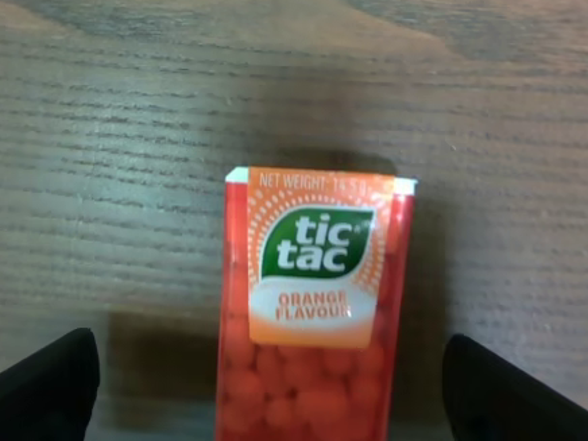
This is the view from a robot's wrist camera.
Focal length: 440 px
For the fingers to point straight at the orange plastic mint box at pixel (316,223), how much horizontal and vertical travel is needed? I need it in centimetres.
right: 1.0 cm / up: 3.4 cm

